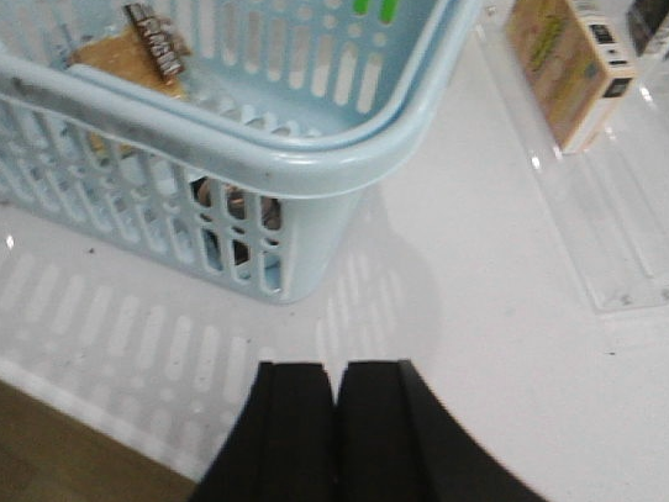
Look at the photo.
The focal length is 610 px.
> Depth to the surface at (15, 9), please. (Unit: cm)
~41.2 cm
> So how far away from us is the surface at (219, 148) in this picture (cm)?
~23.2 cm
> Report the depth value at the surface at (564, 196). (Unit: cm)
~47.9 cm
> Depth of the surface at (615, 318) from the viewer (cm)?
~42.5 cm
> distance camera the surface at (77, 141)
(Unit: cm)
~29.5 cm
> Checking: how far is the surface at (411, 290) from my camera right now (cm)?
~42.1 cm
